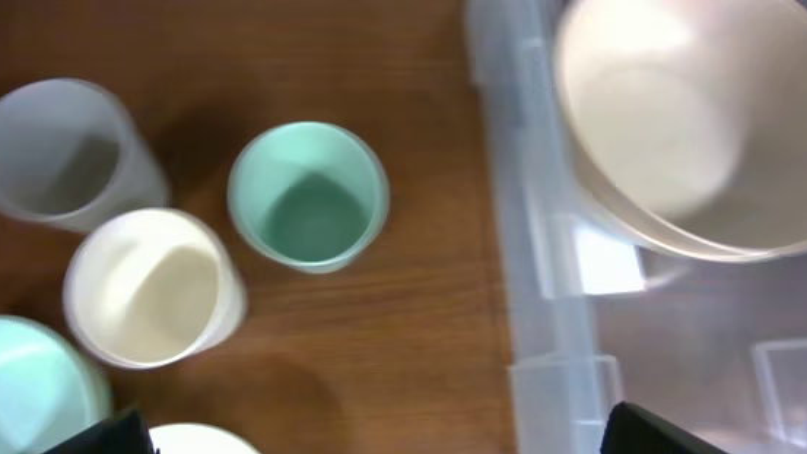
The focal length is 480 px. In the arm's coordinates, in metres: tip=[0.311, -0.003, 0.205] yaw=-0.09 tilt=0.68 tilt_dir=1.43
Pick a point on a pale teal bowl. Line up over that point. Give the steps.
Pale teal bowl: pixel (10, 393)
Spot straight below the gripper: (369, 392)
Gap right in the image: about -0.223 m
Gap up in the image: about -0.003 m
Image right, in the arm's axes = (cos(yaw), sin(yaw)) = (cos(-0.09), sin(-0.09)) = (0.996, -0.090)
Image up, in the arm's axes = (-sin(yaw), cos(yaw)) = (0.090, 0.996)
Move = gap right * image right + gap up * image up = -0.223 * (0.996, -0.090) + (-0.003) * (0.090, 0.996) = (-0.222, 0.017) m
Target = tip + move = (0.311, -0.003) + (-0.222, 0.017) = (0.089, 0.014) m
Distance to move = sqrt((-0.222)^2 + 0.017^2) = 0.223 m
Lined up already (within 0.02 m)? 0.223 >= 0.02, so no
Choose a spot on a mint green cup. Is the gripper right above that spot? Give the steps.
Mint green cup: pixel (310, 184)
Spot straight below the gripper: (369, 392)
Gap right in the image: about -0.040 m
Gap up in the image: about 0.131 m
Image right, in the arm's axes = (cos(yaw), sin(yaw)) = (cos(-0.09), sin(-0.09)) = (0.996, -0.090)
Image up, in the arm's axes = (-sin(yaw), cos(yaw)) = (0.090, 0.996)
Move = gap right * image right + gap up * image up = -0.040 * (0.996, -0.090) + 0.131 * (0.090, 0.996) = (-0.028, 0.134) m
Target = tip + move = (0.311, -0.003) + (-0.028, 0.134) = (0.283, 0.131) m
Distance to move = sqrt((-0.028)^2 + 0.134^2) = 0.137 m
Lined up (within 0.02 m)? 0.137 >= 0.02, so no
